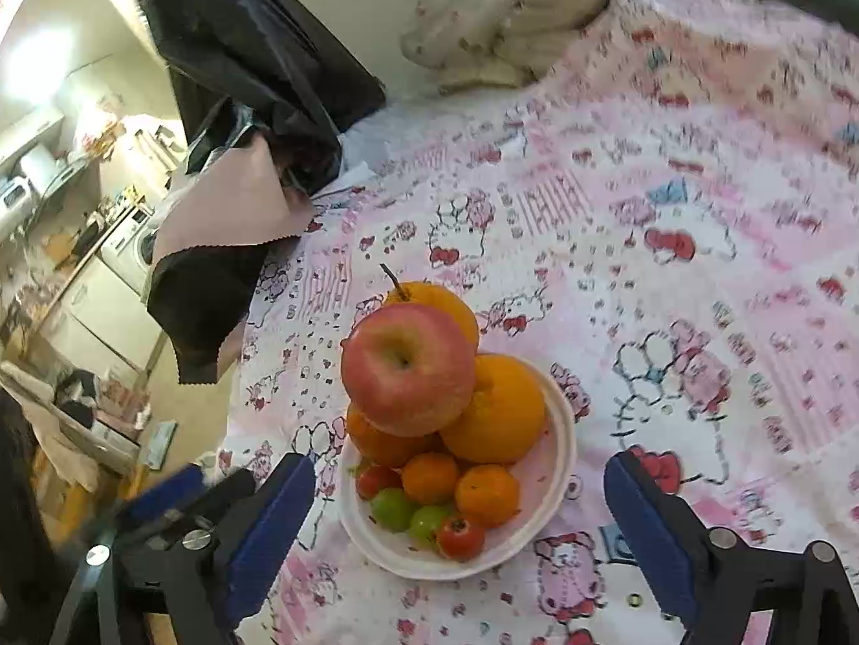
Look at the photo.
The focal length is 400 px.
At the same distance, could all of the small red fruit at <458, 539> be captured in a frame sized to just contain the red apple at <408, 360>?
Yes
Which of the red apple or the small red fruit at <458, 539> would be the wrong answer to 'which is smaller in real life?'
The red apple
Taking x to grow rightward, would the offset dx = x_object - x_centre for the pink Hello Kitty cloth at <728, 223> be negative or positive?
Positive
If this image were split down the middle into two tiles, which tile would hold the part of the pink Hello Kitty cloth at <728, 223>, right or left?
Right
